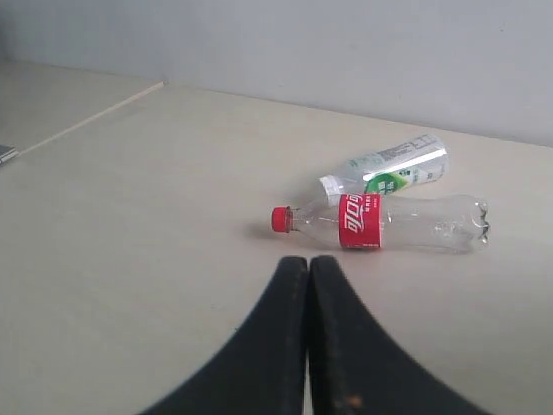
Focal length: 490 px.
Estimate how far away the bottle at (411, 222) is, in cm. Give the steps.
True size ~ 24.9 cm
Edge pixels: (272, 221), (488, 223)
Size in the image = sqrt((488 - 272)**2 + (223 - 221)**2) = 216 px
Depth = focal length * true size / size in the image = 490 * 24.9 / 216 = 56.5 cm
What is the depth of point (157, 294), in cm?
55.8
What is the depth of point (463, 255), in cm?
55.4
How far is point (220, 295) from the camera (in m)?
0.545
